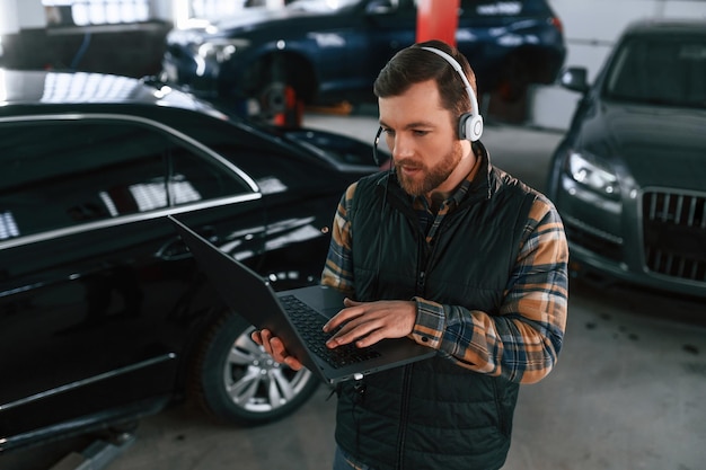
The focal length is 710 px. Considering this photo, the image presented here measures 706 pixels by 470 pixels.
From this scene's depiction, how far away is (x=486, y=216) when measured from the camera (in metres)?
1.44

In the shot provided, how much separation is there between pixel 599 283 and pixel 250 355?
2.14m

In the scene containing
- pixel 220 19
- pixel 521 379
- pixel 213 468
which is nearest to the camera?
pixel 521 379

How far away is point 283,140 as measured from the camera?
3.04 meters

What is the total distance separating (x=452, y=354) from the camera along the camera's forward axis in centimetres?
135

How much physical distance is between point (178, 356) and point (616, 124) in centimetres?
304

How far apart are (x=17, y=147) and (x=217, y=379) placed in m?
1.13

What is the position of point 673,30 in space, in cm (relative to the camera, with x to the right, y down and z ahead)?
(232, -148, 511)

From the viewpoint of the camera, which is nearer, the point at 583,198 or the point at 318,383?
the point at 318,383

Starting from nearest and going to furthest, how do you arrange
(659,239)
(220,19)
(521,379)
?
(521,379) < (659,239) < (220,19)

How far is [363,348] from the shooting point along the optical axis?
144cm

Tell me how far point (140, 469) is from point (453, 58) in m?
2.11

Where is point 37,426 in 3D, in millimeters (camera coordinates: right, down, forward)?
(-1074, 653, 2404)

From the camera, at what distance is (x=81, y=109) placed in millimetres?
2471

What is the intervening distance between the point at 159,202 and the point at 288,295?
109cm

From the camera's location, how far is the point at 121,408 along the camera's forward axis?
2586 mm

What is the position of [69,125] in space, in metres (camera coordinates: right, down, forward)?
(-0.99, -0.38, 2.46)

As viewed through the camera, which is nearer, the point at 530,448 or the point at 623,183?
the point at 530,448

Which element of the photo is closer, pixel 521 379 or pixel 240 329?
pixel 521 379

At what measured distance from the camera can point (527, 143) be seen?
847cm

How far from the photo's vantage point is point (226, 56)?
662 cm

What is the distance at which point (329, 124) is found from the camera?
8.94 m

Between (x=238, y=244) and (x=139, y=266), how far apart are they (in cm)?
38
